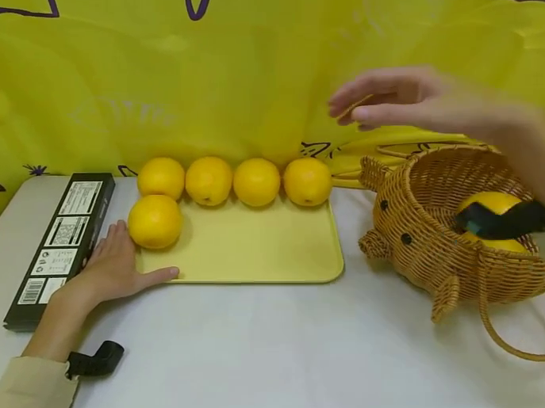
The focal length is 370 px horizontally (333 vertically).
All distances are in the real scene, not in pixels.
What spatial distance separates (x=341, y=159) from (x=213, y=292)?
0.327m

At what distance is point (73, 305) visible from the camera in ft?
1.338

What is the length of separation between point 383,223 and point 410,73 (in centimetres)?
24.2

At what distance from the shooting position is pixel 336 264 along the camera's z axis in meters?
0.542

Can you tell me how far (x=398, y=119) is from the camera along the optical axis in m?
0.305

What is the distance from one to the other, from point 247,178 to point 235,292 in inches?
7.66

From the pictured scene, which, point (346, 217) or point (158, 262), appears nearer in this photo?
point (158, 262)

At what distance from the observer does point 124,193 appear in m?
0.635

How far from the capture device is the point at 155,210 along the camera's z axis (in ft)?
1.710

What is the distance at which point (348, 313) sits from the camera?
50.5 cm

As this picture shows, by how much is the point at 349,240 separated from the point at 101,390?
1.249 ft

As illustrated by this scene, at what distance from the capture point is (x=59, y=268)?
19.05 inches

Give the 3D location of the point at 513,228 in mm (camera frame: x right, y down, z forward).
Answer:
(204, 22, 333)

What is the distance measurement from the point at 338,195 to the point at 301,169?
0.093 metres

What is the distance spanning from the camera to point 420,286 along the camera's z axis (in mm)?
500

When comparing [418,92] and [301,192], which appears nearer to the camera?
[418,92]

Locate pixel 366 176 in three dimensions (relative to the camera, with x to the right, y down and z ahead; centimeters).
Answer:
(14.5, -4.8, 58.8)

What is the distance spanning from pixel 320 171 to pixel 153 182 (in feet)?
0.870

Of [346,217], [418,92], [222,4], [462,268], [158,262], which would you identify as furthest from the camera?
[346,217]

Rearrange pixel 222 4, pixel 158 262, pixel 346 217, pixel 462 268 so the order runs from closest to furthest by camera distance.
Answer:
pixel 222 4 → pixel 462 268 → pixel 158 262 → pixel 346 217

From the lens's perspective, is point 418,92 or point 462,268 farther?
point 462,268

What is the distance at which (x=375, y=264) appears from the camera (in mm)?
546

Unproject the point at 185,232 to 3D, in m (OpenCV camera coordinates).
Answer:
(-0.136, 0.049, 0.580)
